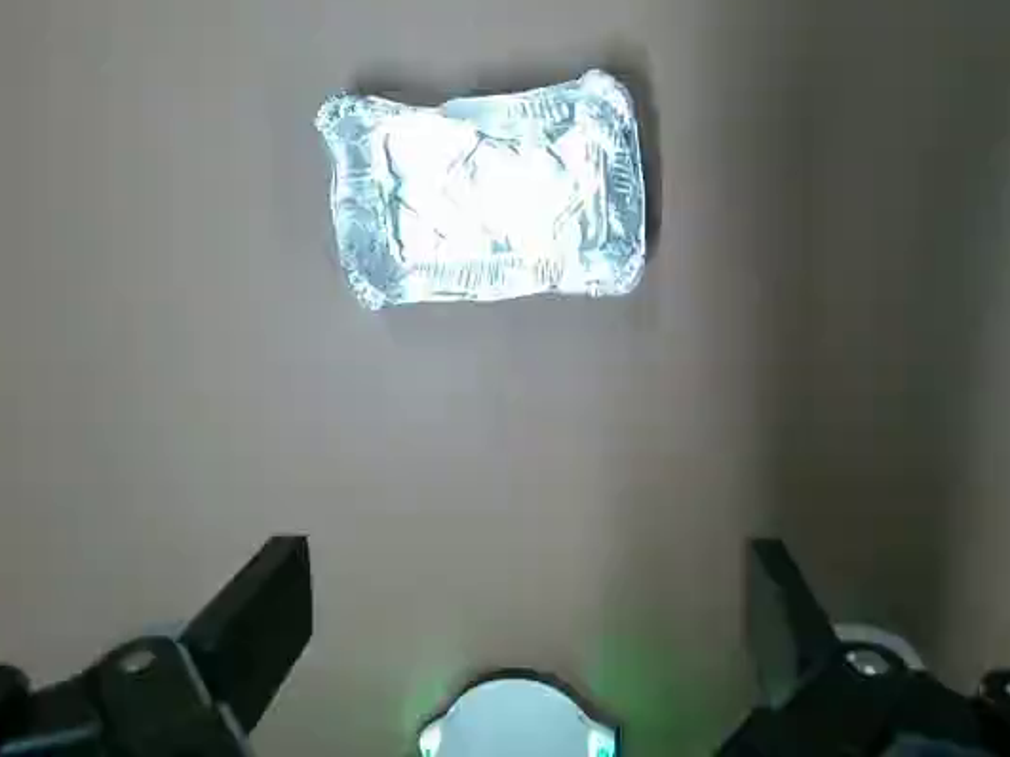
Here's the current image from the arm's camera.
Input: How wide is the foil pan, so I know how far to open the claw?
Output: Around 0.146 meters.
